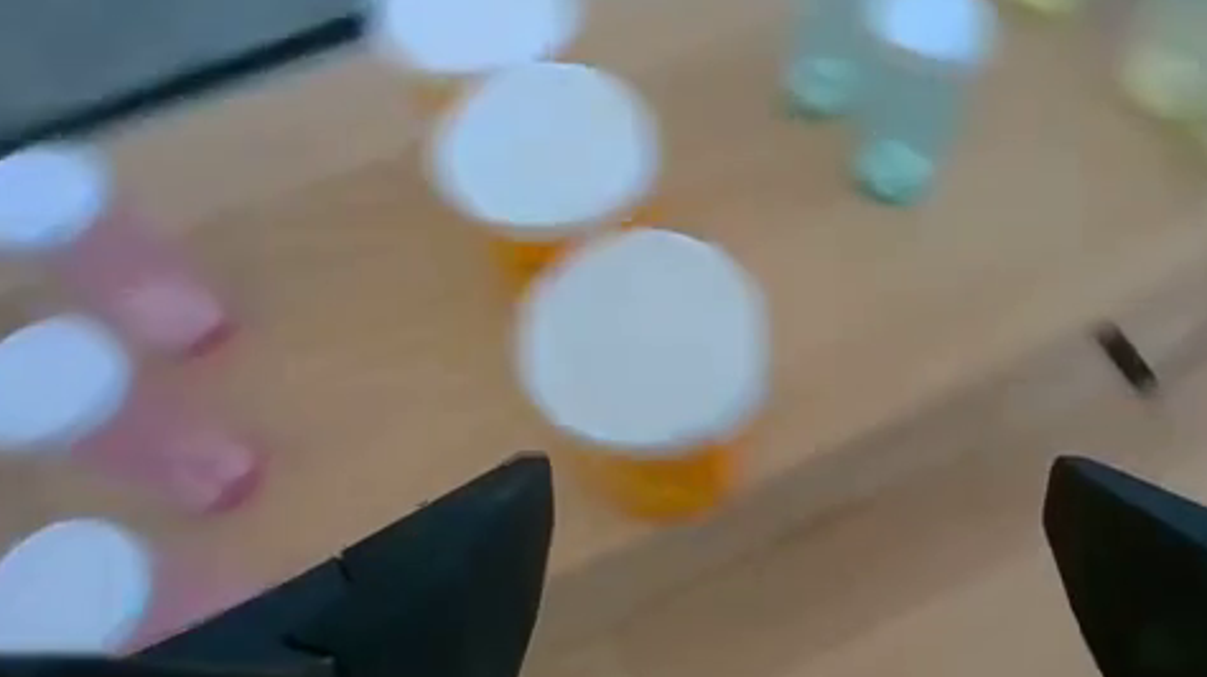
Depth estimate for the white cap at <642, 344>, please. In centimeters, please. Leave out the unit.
16.0
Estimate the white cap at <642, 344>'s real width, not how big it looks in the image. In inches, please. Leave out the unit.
1.9
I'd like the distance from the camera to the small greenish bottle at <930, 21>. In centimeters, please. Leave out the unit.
20.1
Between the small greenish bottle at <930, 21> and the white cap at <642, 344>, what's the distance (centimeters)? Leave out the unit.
11.2
